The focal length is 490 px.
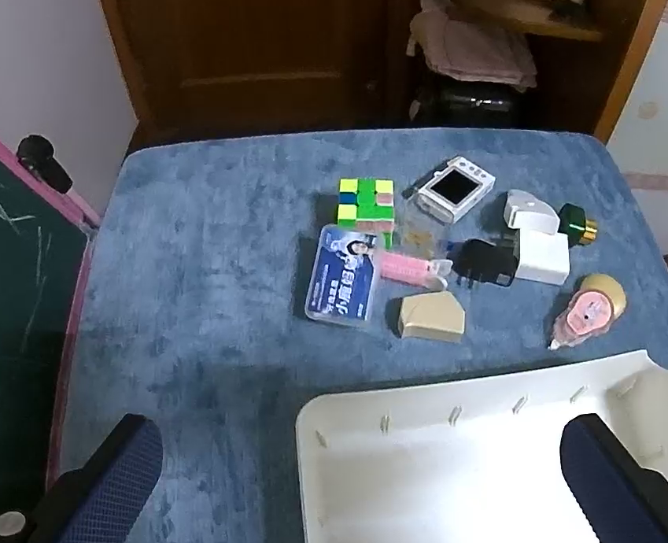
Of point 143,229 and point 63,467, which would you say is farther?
point 143,229

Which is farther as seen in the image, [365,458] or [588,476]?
[365,458]

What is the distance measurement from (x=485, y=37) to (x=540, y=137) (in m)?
0.62

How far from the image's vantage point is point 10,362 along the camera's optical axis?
0.48m

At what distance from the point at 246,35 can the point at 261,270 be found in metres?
1.10

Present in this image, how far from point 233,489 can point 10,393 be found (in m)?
0.33

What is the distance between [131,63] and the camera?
1.33 m

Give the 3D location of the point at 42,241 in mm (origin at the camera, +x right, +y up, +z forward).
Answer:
(-397, 43, 571)

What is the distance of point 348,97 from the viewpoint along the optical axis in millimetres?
1499

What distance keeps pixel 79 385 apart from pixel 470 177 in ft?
1.52

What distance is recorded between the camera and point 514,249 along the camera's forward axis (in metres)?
0.47

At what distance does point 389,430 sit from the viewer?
382 mm

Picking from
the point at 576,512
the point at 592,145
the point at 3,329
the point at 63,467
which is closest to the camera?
the point at 576,512

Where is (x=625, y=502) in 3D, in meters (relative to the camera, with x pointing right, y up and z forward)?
(0.054, -0.043, 0.071)

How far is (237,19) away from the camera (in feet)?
4.11

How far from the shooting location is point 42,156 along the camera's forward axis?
565 mm

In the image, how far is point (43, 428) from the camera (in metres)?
0.51

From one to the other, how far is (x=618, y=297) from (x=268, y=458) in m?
0.37

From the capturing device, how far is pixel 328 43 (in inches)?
52.43

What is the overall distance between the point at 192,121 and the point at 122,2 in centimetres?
49.7

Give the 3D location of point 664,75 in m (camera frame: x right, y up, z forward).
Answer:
(0.642, 0.390, 0.730)

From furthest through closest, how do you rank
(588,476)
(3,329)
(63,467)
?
(3,329) → (63,467) → (588,476)
